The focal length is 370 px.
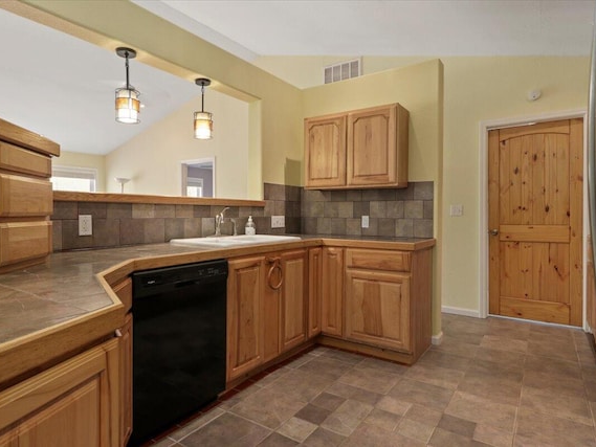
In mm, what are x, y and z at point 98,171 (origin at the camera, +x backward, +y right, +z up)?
(-7100, -3908, 1028)

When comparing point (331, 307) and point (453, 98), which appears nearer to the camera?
point (331, 307)

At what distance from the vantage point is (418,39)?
3432 mm

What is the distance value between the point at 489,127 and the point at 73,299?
400cm

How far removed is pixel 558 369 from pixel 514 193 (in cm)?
179

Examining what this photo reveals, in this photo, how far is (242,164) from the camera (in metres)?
5.35

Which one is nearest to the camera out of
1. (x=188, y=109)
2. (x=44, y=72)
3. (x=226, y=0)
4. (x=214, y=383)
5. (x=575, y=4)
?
(x=214, y=383)

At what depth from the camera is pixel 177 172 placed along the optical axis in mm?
6067

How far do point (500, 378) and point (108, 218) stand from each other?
270 cm

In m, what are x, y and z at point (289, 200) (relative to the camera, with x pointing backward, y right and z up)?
(-3.63, -0.08, 0.23)

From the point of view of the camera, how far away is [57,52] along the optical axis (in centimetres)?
420

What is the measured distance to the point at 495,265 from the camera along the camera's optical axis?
386cm

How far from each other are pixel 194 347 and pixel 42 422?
50.5 inches

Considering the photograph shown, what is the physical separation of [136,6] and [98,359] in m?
2.23

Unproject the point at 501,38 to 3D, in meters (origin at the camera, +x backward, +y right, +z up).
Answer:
(-3.16, 1.73, 1.58)

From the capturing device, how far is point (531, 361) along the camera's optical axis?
2720mm

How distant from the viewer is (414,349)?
8.63 ft

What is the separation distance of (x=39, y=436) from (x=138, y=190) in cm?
661

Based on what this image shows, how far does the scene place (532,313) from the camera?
146 inches

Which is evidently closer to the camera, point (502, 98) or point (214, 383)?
point (214, 383)

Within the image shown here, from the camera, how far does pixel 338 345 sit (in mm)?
2967

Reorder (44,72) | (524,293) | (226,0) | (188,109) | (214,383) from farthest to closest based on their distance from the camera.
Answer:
(188,109) → (44,72) → (524,293) → (226,0) → (214,383)

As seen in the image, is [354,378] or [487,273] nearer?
[354,378]
